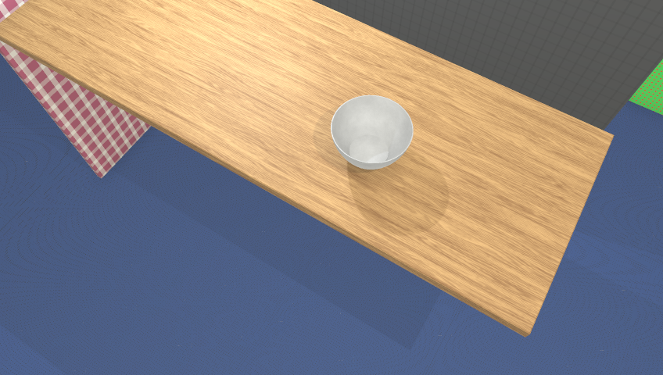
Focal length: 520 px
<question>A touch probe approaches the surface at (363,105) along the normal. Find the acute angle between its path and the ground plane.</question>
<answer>17 deg</answer>
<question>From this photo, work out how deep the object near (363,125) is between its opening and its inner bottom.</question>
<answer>91 mm</answer>
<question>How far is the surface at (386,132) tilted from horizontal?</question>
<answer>58 deg</answer>
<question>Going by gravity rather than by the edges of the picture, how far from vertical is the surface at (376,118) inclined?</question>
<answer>28 deg</answer>
